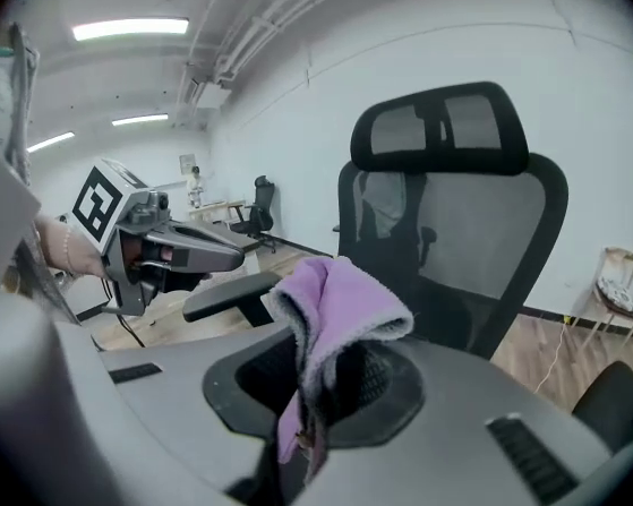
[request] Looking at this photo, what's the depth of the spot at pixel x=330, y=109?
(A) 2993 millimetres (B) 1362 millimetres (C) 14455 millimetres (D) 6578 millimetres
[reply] (B)
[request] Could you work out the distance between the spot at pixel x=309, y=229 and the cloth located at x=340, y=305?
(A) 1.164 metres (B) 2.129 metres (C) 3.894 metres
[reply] (B)
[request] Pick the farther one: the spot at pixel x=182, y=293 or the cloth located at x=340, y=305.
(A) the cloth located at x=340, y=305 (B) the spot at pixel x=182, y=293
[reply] (B)
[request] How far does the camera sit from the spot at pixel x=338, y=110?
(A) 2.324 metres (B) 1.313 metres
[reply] (B)
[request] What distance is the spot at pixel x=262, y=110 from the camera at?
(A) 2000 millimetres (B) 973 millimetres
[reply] (A)
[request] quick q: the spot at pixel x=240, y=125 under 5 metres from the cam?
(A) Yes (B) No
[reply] (A)
